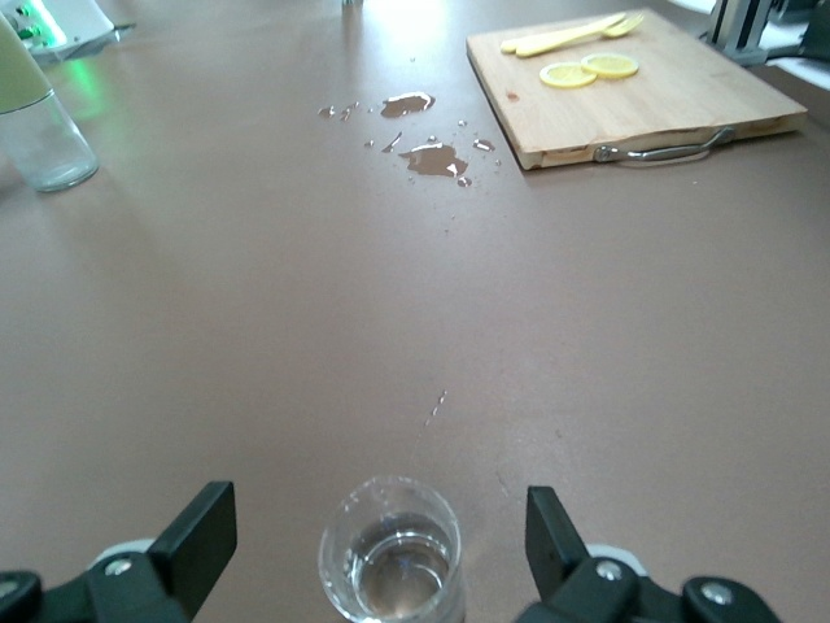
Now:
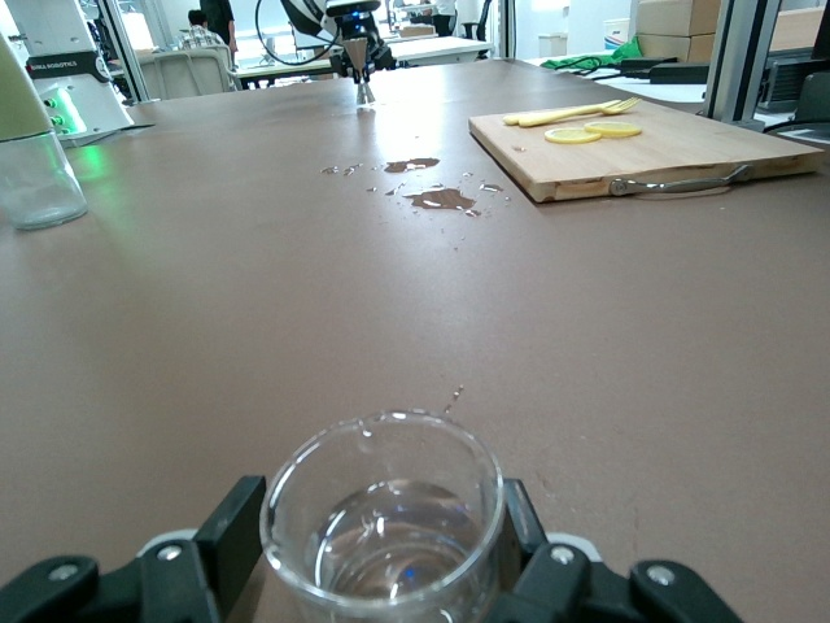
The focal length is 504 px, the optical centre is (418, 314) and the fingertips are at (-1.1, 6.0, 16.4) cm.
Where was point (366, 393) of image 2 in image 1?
[363, 395]
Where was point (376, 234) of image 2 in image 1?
[374, 208]
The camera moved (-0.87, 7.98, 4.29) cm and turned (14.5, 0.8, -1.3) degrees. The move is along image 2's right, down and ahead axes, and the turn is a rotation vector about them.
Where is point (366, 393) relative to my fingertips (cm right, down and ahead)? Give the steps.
Match in image 1: (363, 395)
Lens distortion: small
Corrected for the turn = (363, 395) rotated by (-14.5, -0.8, 1.3) degrees = (348, 533)
Shift in y = 533 - 393 = 140 px
Pixels from centre = 533 - 314 = 219 px
Depth = (focal length * move down - pixels from centre * move ahead) / shift = (504 * 7.98 - 219 * 4.29) / 140 = (4021.92 - 939.51) / 140 = 3082.41 / 140 = 22.0 cm
Right of the camera = (x - centre x) * depth / focal length = (366 - 418) * 22.0 / 504 = -2.3 cm
Down from the camera = (y - centre y) * depth / focal length = (393 - 314) * 22.0 / 504 = 3.4 cm
Offset = (right, down, depth) - fingertips = (-2.3, 3.4, 22.0) - (-1.1, 6.0, 16.4) = (-1.2, -2.6, 5.6) cm
Between the fingers? no
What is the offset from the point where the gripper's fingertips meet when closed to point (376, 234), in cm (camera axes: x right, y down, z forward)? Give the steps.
Match in image 1: (374, 208)
Lens distortion: small
Corrected for the turn = (374, 208) rotated by (-14.5, -0.8, 1.3) degrees = (369, 336)
Shift in y = 336 - 234 = 102 px
Pixels from centre = 336 - 314 = 22 px
Depth = (focal length * move down - pixels from centre * move ahead) / shift = (504 * 7.98 - 22 * 4.29) / 102 = (4021.92 - 94.38) / 102 = 3927.54 / 102 = 38.5 cm
Right of the camera = (x - centre x) * depth / focal length = (376 - 418) * 38.5 / 504 = -3.2 cm
Down from the camera = (y - centre y) * depth / focal length = (234 - 314) * 38.5 / 504 = -6.1 cm
Offset = (right, down, depth) - fingertips = (-3.2, -6.1, 38.5) - (-1.1, 6.0, 16.4) = (-2.1, -12.1, 22.1) cm
Between the fingers? no
